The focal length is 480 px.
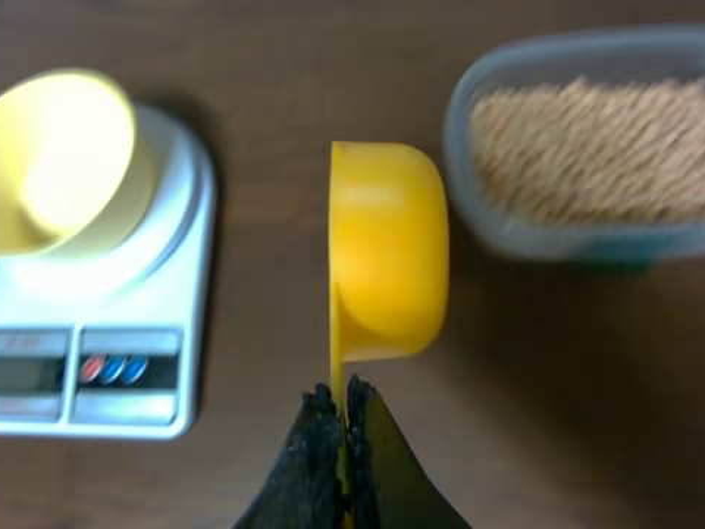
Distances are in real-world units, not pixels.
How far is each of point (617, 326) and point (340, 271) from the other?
0.234 metres

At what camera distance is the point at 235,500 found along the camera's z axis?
26.0 cm

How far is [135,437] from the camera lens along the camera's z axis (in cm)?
27.7

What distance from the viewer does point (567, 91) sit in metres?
0.272

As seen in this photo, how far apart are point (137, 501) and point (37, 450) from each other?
0.075m

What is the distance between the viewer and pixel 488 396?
0.876 feet

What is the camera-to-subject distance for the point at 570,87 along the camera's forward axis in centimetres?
27.1

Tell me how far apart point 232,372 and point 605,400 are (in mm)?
209

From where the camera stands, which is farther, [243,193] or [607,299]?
[243,193]

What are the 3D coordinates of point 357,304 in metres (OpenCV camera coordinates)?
(0.001, 0.008, 0.098)

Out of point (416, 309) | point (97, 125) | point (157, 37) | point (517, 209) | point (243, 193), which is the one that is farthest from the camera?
point (157, 37)

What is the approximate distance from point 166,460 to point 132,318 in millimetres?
86

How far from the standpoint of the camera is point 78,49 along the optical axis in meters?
0.403

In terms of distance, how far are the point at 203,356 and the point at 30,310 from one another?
11.4cm

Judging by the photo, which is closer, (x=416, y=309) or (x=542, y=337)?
(x=416, y=309)

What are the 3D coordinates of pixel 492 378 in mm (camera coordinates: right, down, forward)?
(78, 64, 270)

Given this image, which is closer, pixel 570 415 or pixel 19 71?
pixel 570 415

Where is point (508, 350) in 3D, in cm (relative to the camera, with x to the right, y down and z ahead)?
(8.8, 4.9, 27.5)

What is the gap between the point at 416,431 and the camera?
0.264m

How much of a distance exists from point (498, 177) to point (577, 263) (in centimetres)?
8.4

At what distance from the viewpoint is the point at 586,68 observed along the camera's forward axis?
0.265m

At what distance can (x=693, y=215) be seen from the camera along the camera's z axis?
242 millimetres

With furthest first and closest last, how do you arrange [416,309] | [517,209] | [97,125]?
[97,125] > [517,209] > [416,309]
